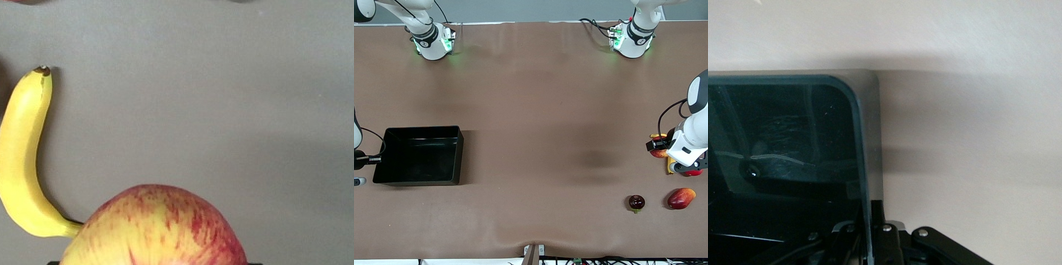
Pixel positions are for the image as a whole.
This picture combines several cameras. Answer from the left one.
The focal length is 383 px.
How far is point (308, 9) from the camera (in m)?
0.360
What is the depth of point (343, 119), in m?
0.384
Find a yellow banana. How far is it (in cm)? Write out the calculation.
Pixel: (20, 155)
Endpoints: (15, 87), (45, 236)
Span in the image = √((45 − 15)² + (236 − 87)²) = 152 px
True span ≈ 16.4 cm
Distance = focal length × true span ÷ span in the image = 383 × 16.4 ÷ 152 = 41.3 cm
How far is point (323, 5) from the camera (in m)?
0.359
